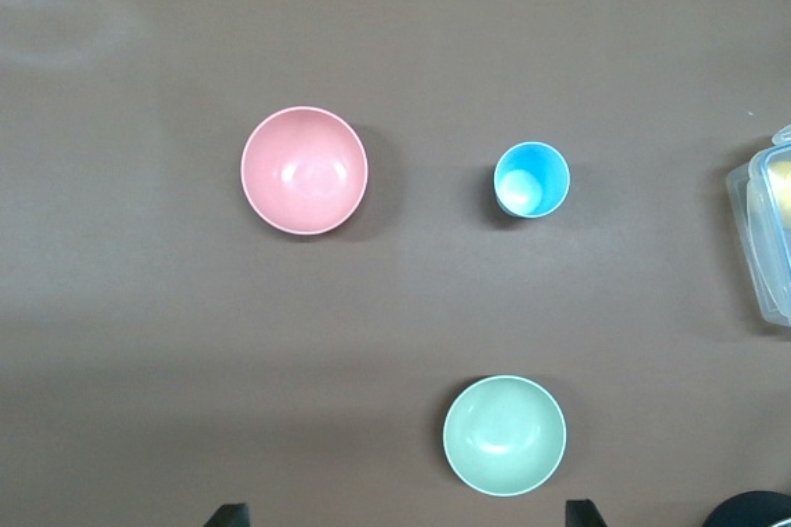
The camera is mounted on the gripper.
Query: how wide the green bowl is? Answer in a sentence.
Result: My estimate is 13.6 cm.
